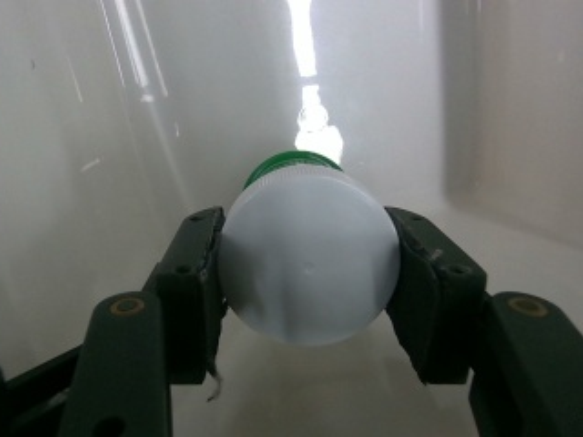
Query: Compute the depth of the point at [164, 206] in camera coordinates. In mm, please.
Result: 171 mm
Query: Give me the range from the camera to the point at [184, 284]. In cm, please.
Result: 7.2 cm
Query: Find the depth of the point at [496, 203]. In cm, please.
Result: 18.7 cm
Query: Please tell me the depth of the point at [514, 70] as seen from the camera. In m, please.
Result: 0.169 m
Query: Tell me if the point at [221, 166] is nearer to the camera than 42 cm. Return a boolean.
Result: true
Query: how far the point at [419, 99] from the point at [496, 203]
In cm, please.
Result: 6.0 cm
